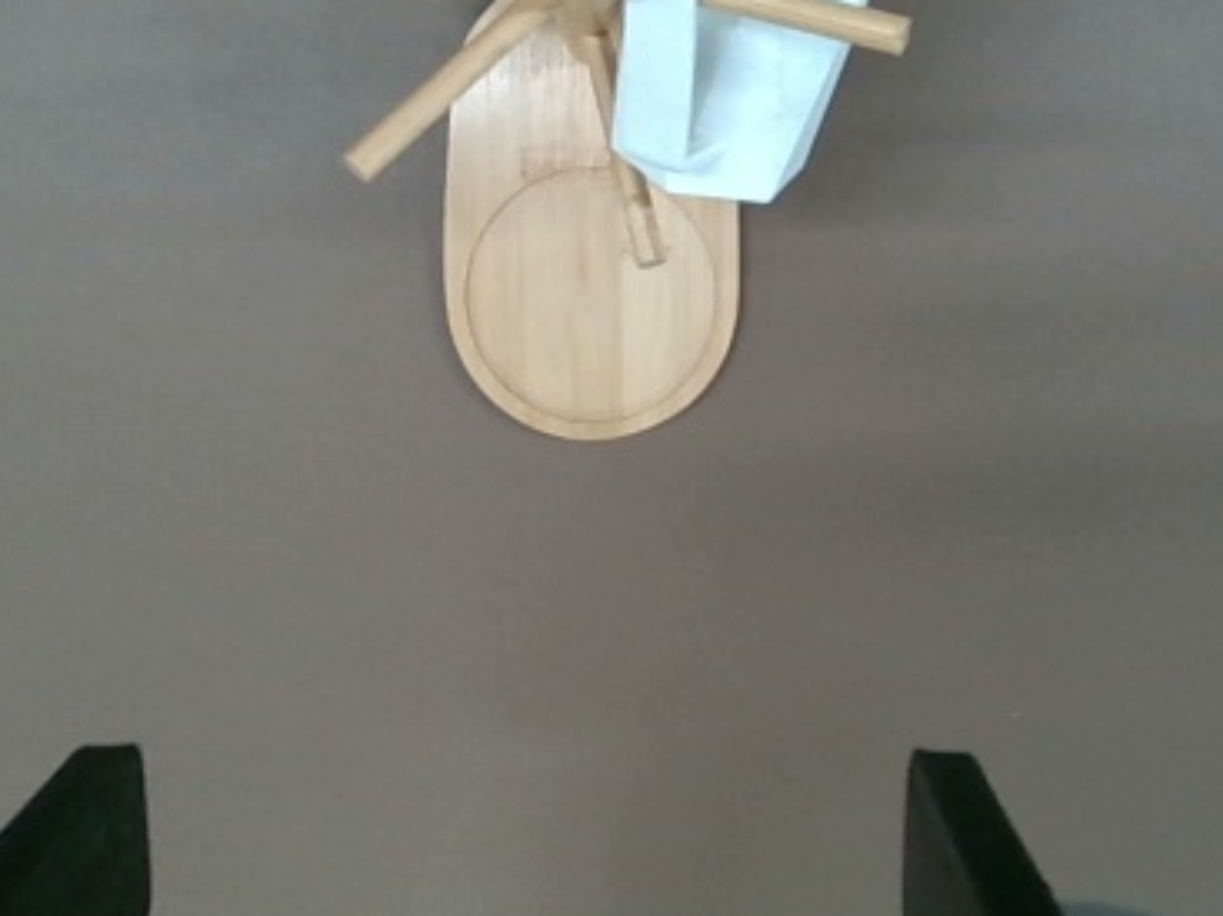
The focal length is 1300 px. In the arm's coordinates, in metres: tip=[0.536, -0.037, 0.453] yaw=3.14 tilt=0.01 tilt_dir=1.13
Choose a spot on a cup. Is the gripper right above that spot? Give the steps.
Cup: at (761, 28)
Spot straight below the gripper: (591, 378)
Offset right in the image ≈ 0.055 m
Offset up in the image ≈ 0.128 m
Image right, in the arm's axes = (cos(yaw), sin(yaw)) = (cos(3.14), sin(3.14)) = (-1.000, 0.002)
Image up, in the arm's axes = (-sin(yaw), cos(yaw)) = (-0.002, -1.000)
Move = offset right × image right + offset up × image up = 0.055 × (-1.000, 0.002) + 0.128 × (-0.002, -1.000) = (-0.055, -0.128) m
Goal = tip + move = (0.536, -0.037) + (-0.055, -0.128) = (0.481, -0.165) m
Length of the move = √((-0.055)² + (-0.128)²) = 0.139 m
Lined up (within 0.02 m)? 0.139 ≥ 0.02, so no
